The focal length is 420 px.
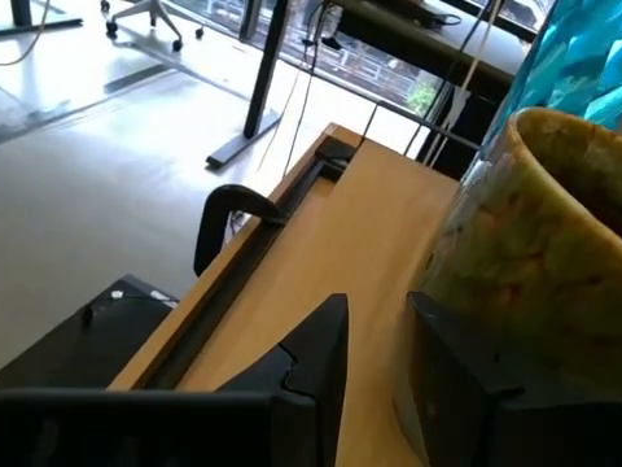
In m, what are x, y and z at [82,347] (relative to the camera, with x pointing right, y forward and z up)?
(-0.347, 0.657, -0.173)

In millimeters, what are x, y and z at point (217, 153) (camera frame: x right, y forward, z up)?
(-442, 2031, 379)

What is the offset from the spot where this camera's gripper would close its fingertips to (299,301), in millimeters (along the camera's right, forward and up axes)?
(-22, 84, -11)

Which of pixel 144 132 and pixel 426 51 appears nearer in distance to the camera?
pixel 426 51

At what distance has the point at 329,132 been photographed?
2.168ft

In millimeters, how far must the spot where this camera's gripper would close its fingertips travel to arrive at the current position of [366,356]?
78

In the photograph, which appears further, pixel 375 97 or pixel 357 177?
pixel 375 97

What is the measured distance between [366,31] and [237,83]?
2.051 meters

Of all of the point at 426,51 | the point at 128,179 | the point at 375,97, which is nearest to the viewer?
the point at 426,51

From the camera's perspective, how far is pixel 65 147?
5.851ft

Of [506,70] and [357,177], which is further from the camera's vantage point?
[506,70]

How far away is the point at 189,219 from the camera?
5.505ft

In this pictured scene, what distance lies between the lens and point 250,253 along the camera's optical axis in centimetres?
40.8

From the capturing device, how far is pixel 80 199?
1.593 m

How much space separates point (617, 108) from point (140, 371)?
329 mm

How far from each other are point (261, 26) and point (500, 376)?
11.129ft

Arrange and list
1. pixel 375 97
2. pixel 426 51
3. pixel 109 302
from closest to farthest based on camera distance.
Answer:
pixel 109 302 → pixel 426 51 → pixel 375 97

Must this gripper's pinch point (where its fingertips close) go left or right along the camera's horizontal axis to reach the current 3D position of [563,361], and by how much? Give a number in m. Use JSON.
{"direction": "right", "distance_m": 0.038}

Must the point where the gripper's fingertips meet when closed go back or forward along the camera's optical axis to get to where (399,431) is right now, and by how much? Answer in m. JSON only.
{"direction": "forward", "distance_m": 0.048}

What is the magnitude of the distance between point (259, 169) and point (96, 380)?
1564mm

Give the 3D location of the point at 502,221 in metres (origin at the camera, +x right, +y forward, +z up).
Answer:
(0.043, 0.092, 0.003)

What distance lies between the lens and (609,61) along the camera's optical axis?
0.674 ft

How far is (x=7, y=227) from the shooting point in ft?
4.606

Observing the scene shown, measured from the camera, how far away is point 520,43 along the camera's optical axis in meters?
0.945

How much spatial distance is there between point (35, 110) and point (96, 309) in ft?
5.269

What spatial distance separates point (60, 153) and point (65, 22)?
1392 millimetres

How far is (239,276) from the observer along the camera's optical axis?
1.248ft
